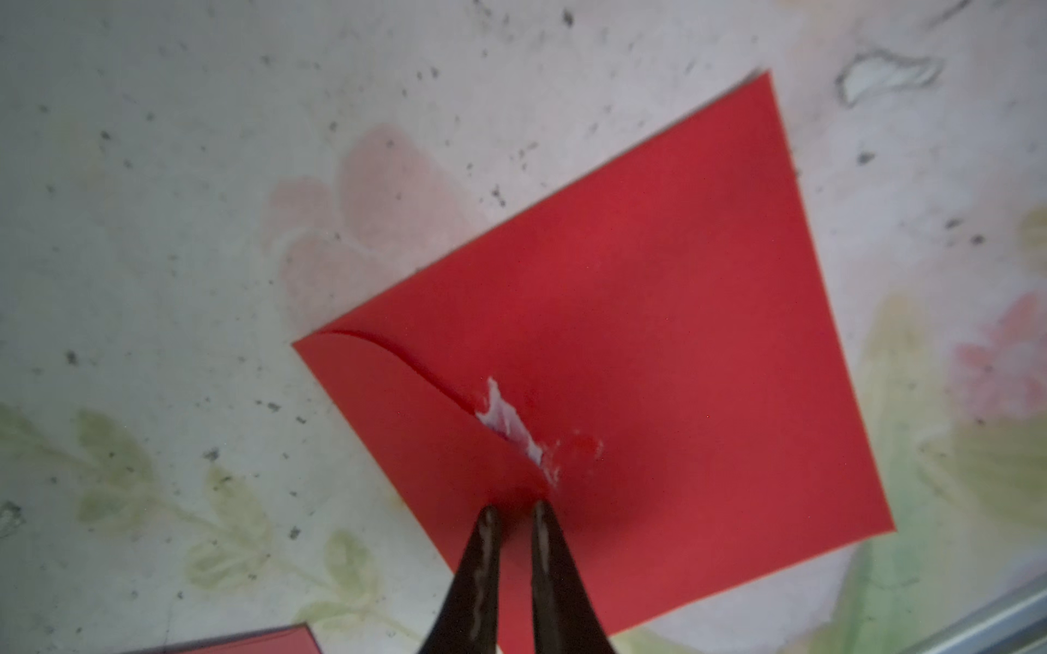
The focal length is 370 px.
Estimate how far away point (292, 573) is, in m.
0.10
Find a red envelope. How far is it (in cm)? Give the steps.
Pixel: (638, 307)
Endpoints: (426, 531), (826, 302)
Size in pixels = sqrt((826 - 426)^2 + (531 - 302)^2) = 461 px
Real size: about 11.0 cm
Distance from the camera = focal length * real size / size in pixels = 370 * 11.0 / 461 = 8.8 cm
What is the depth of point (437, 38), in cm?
6.8
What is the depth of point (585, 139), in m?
0.07
